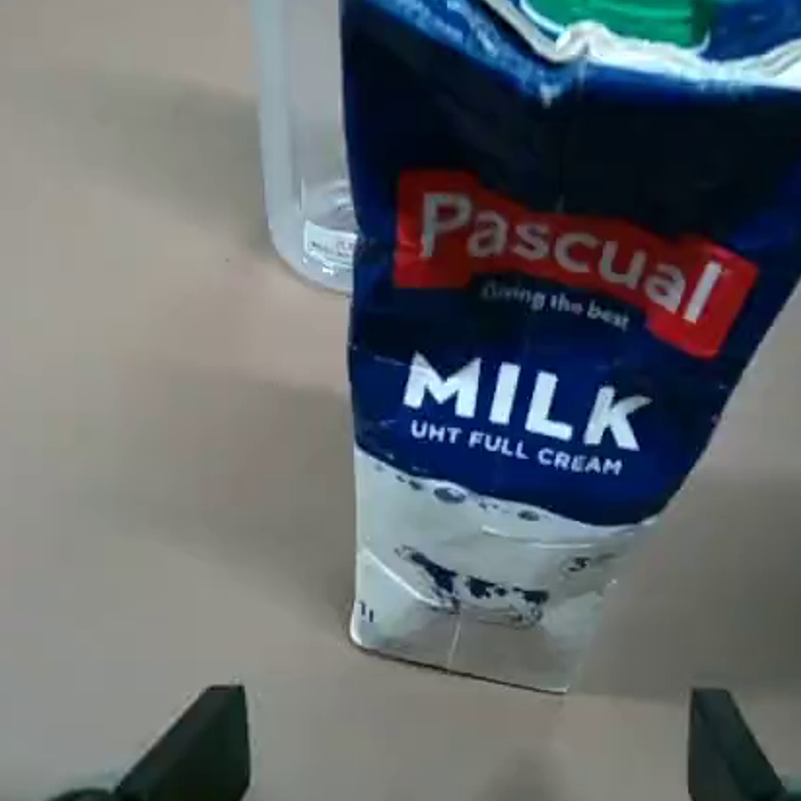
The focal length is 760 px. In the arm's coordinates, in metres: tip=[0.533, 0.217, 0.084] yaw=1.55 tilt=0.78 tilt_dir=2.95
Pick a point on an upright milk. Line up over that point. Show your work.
Upright milk: at (572, 308)
Going straight down, the gripper lands at: (440, 792)
Offset right in the picture ≈ 0.007 m
Offset up in the picture ≈ 0.045 m
Picture right, in the arm's axes = (cos(yaw), sin(yaw)) = (cos(1.55), sin(1.55)) = (0.021, 1.000)
Picture up, in the arm's axes = (-sin(yaw), cos(yaw)) = (-1.000, 0.021)
Move = offset right * picture right + offset up * picture up = 0.007 * (0.021, 1.000) + 0.045 * (-1.000, 0.021) = (-0.045, 0.008) m
Target = tip + move = (0.533, 0.217) + (-0.045, 0.008) = (0.488, 0.225) m
Distance to move = sqrt((-0.045)^2 + 0.008^2) = 0.046 m
Lined up before the move (within 0.02 m)? 0.046 >= 0.02, so no
